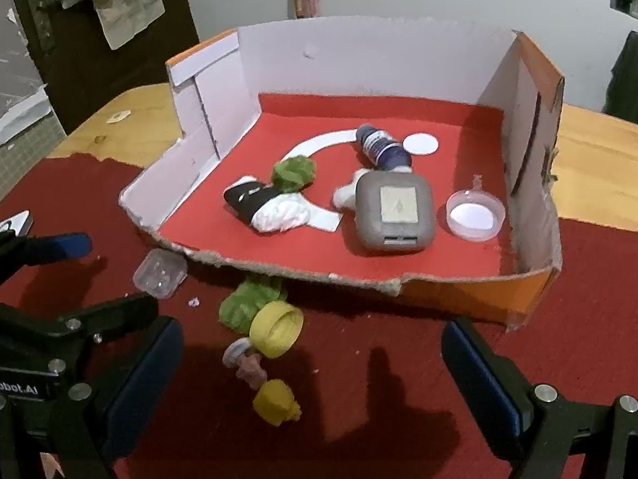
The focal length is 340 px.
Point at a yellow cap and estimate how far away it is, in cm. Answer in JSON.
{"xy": [274, 330], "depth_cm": 16.8}
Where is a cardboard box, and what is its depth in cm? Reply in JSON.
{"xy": [259, 89], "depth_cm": 34.9}
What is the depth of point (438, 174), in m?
0.26
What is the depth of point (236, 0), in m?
1.23
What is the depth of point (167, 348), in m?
0.10
